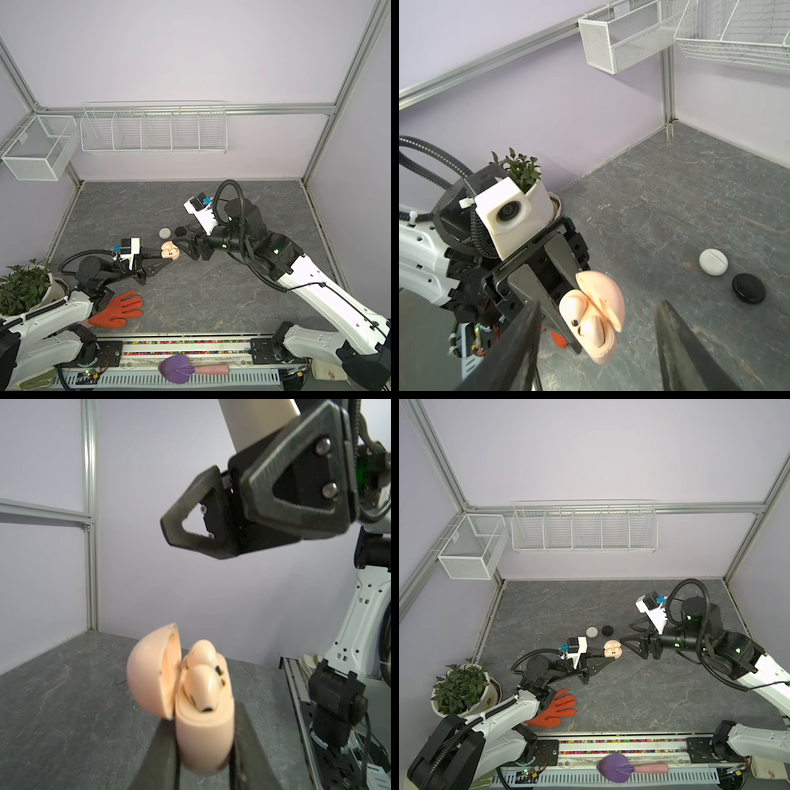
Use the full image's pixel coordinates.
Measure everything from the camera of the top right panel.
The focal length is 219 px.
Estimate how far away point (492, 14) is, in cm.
49.2
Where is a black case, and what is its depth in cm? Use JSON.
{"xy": [749, 288], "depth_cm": 38.2}
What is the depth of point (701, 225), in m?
0.508
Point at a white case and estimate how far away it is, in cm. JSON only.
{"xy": [712, 262], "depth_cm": 42.5}
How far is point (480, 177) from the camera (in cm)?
17.7
